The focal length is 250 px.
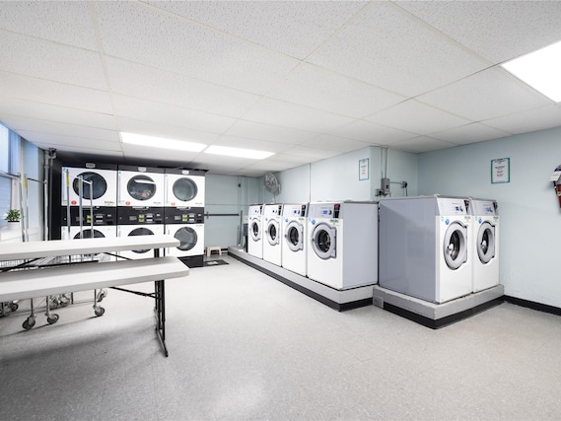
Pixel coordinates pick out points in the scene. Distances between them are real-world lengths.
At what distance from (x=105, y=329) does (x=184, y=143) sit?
262 centimetres

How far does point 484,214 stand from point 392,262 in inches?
51.9

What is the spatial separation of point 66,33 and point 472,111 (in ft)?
11.0

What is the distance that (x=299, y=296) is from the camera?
3.46 meters

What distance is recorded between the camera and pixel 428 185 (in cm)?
426

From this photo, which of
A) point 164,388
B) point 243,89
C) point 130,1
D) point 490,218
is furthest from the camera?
point 490,218

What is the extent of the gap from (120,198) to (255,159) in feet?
8.58

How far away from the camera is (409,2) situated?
1.22m

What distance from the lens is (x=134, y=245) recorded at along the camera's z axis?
6.46ft

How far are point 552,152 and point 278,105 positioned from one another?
3.28 m

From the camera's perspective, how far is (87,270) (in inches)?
72.8

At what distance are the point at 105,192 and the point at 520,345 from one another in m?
5.91

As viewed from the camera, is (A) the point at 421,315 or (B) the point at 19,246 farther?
(A) the point at 421,315

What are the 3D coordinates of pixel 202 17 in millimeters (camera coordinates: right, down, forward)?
(-414, -1021, 1299)

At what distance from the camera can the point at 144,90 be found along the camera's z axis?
209 centimetres

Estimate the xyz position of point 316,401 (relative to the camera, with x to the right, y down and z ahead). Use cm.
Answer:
(22, 119, 155)

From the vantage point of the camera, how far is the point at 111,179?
444cm

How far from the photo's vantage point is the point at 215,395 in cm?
158

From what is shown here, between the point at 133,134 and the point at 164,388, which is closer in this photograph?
the point at 164,388

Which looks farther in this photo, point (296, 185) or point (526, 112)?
point (296, 185)

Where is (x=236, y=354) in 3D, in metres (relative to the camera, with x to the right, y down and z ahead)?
(-0.37, 1.18, 2.03)

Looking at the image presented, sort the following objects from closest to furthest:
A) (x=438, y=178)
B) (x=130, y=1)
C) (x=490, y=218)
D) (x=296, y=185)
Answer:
(x=130, y=1)
(x=490, y=218)
(x=438, y=178)
(x=296, y=185)

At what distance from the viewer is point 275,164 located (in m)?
5.49
